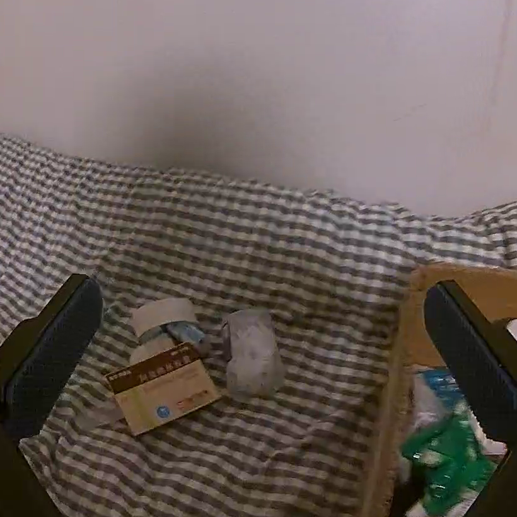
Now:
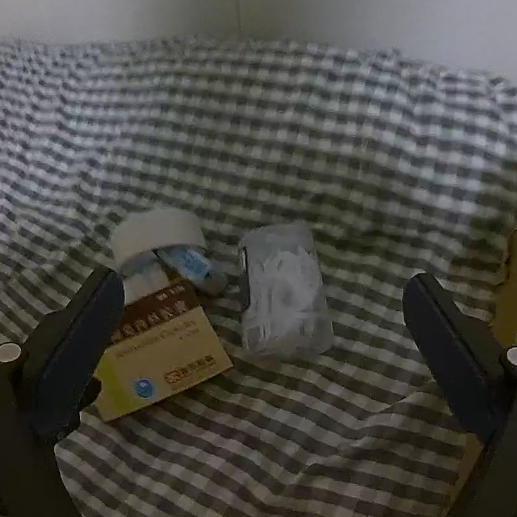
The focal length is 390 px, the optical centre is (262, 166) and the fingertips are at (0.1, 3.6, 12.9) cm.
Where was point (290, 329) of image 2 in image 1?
[256, 375]
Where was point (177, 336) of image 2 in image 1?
[184, 378]
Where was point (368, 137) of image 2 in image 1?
[307, 252]
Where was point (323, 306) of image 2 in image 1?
[278, 361]
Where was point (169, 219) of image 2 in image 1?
[174, 305]
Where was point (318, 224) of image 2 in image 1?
[273, 310]
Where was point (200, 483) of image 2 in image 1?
[203, 471]
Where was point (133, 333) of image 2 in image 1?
[156, 376]
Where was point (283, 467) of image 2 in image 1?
[256, 458]
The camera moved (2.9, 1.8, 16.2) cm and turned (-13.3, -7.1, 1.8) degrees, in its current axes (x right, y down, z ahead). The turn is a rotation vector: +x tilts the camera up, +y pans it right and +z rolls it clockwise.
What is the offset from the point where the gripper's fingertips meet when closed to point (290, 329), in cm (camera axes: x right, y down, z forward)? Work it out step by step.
Same point in image 1: (256, 375)
Lens distortion: too large to triangulate
Depth by eye ≈ 23.9 cm
Right of the camera ≈ 1.9 cm
Down from the camera ≈ 10.7 cm
Offset = (right, down, depth) - fingertips = (1.9, 10.7, 23.9) - (0.1, 3.6, 12.9) = (1.8, 7.1, 11.0) cm
Between the fingers? no
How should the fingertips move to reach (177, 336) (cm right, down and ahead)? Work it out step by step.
Same point in image 1: (184, 378)
Lens distortion: too large to triangulate
Depth by eye ≈ 23.7 cm
Right of the camera ≈ -5.6 cm
Down from the camera ≈ 11.3 cm
Offset = (right, down, depth) - fingertips = (-5.6, 11.3, 23.7) - (0.1, 3.6, 12.9) = (-5.7, 7.7, 10.8) cm
Between the fingers? no
